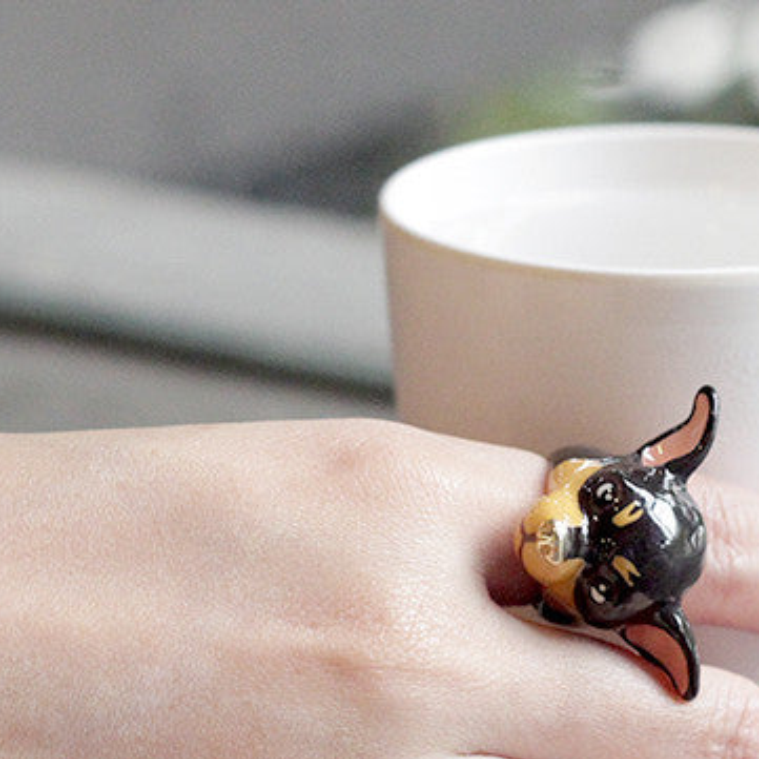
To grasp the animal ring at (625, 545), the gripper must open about 2.6 cm.
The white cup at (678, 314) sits 37.6 cm from the camera.
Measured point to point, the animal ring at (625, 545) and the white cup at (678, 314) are 3.4 cm apart.
